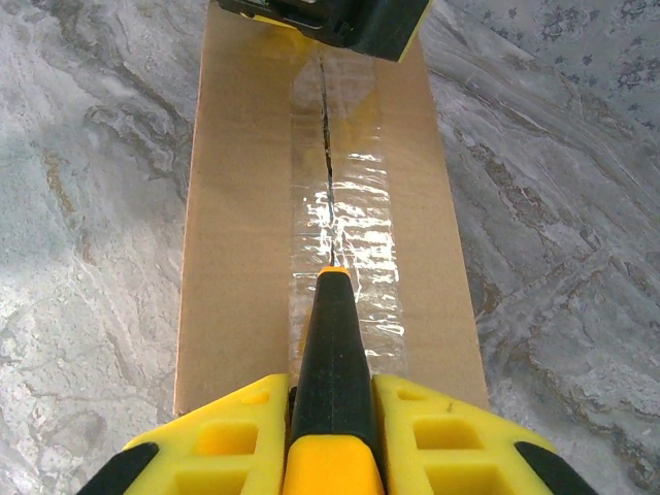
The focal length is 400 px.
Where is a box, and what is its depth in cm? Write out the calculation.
Position in the image: (260, 229)
Endpoints: (188, 209), (452, 202)
Apparent size = sqrt((452 - 188)**2 + (209 - 202)**2) = 264 px
True size ~ 13.1 cm
Depth = focal length * true size / apparent size = 400 * 13.1 / 264 = 19.8 cm
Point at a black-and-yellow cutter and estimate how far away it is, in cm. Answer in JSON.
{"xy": [352, 433], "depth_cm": 6.7}
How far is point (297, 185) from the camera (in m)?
0.202
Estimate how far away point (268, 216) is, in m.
0.192
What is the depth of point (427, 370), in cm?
17.3
